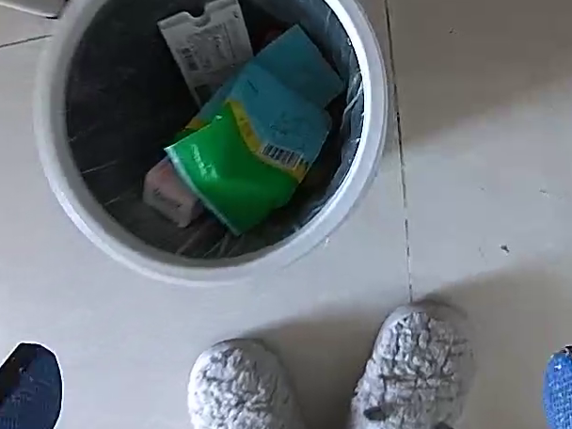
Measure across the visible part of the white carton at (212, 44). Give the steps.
Physical size ≈ 7.4 cm
Edges: (176, 63), (246, 27)
Apparent size = √((246 - 176)² + (63 - 27)²) = 79 px
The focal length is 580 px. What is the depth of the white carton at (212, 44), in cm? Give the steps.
Distance = focal length · physical size / apparent size = 580 · 7.4 / 79 = 54.3 cm
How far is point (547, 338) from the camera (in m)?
0.64
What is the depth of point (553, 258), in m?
0.63
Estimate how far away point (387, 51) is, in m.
0.64
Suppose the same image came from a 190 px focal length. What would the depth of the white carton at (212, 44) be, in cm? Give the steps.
Distance = focal length · physical size / apparent size = 190 · 7.4 / 79 = 17.8 cm
